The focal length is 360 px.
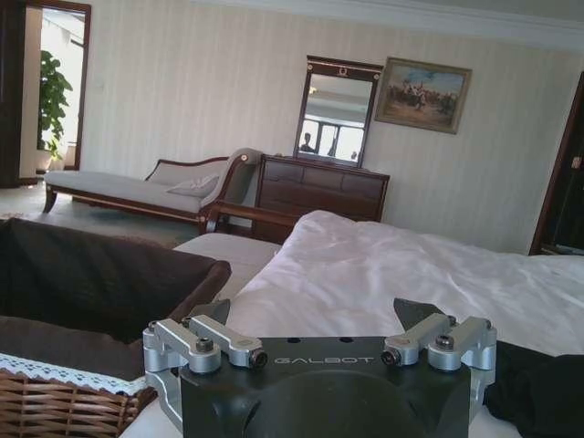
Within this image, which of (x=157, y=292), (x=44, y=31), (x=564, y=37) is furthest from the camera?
(x=44, y=31)

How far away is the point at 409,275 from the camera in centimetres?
89.9

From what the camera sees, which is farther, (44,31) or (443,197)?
(44,31)

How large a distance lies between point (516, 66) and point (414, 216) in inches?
65.34

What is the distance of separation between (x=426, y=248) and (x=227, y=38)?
3.15m

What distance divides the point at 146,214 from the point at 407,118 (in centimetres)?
261.5

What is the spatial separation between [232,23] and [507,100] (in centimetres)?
273.9

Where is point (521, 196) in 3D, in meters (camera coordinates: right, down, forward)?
(2.201, -0.259, 3.456)

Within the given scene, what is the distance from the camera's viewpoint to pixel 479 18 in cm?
329.3

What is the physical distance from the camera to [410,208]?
3610 millimetres

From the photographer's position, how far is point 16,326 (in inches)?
13.25

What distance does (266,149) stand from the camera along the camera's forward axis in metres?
3.65

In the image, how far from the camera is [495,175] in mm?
3464

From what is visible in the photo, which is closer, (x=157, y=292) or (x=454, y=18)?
(x=157, y=292)

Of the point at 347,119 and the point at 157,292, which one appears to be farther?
the point at 347,119

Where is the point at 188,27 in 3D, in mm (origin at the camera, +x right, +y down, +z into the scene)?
(-1038, -1935, 3539)

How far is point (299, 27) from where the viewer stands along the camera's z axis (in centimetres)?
346.4

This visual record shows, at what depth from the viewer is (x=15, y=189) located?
3819mm

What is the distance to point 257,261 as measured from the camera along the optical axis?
142.2cm

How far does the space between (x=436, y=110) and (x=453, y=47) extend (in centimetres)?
58.5

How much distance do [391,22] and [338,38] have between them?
503mm

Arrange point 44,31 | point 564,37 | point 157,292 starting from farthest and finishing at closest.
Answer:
point 44,31, point 564,37, point 157,292

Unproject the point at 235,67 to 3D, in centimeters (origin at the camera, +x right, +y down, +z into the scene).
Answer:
(-57.1, -155.2, 356.4)
